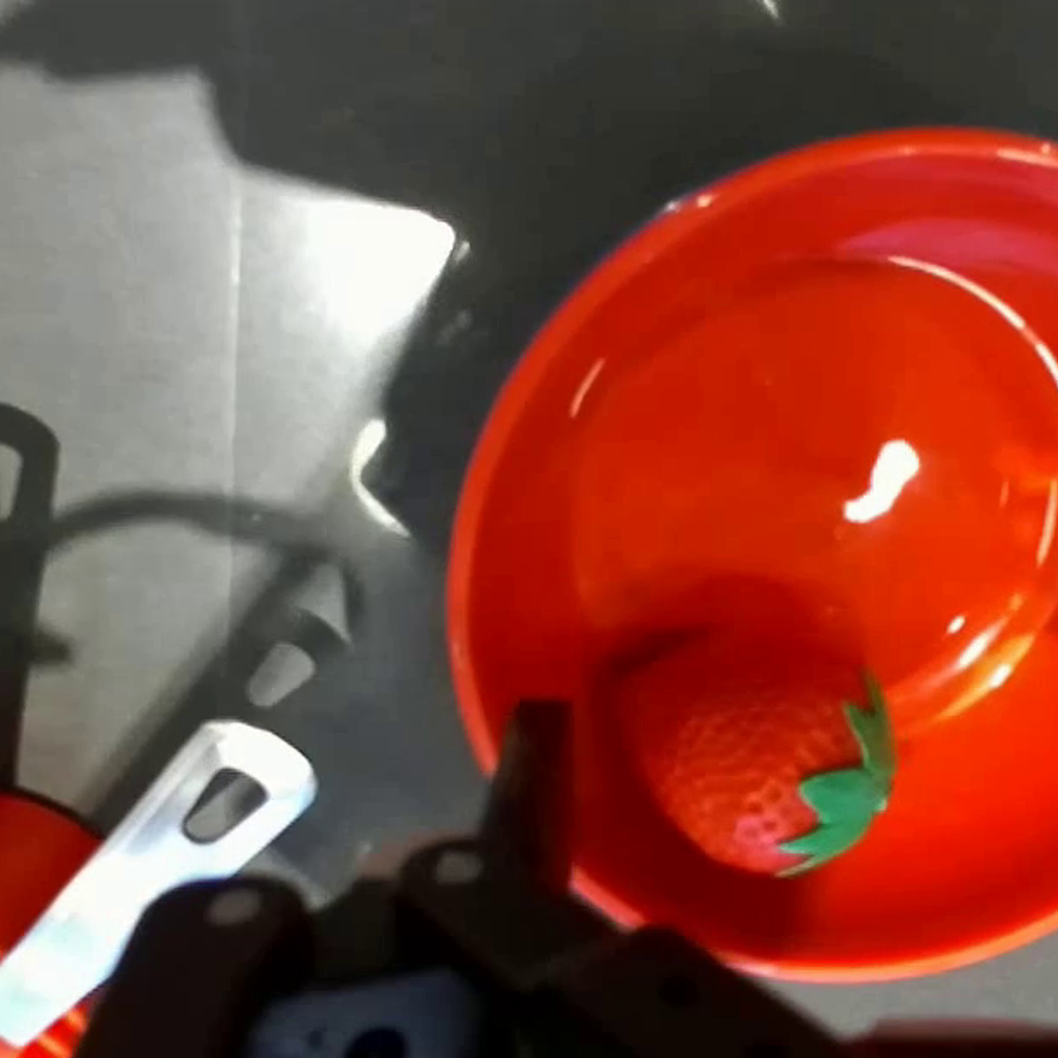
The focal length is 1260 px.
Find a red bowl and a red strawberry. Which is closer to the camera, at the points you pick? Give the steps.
Red bowl: pixel (910, 410), depth: about 23.4 cm
Red strawberry: pixel (757, 745), depth: about 20.3 cm
Comparison: 20.3 < 23.4
Answer: red strawberry
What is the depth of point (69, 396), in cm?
22.0
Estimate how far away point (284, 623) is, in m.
0.24
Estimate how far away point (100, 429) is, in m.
0.22
